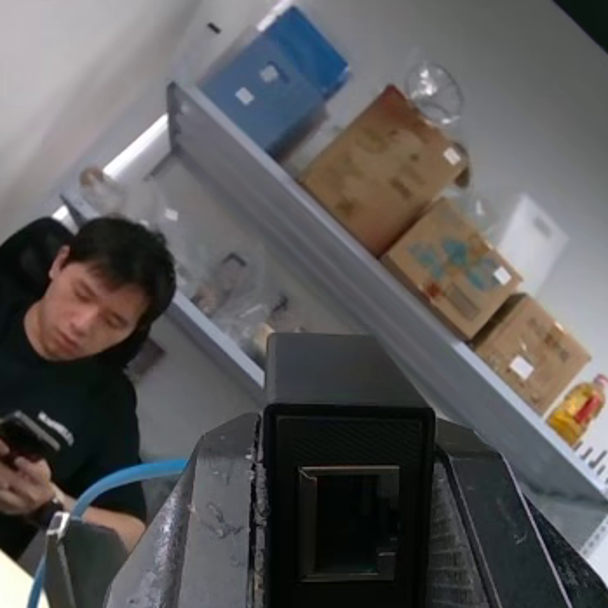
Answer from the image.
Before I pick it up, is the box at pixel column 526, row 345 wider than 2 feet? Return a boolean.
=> false
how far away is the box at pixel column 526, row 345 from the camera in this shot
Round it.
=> approx. 5 feet
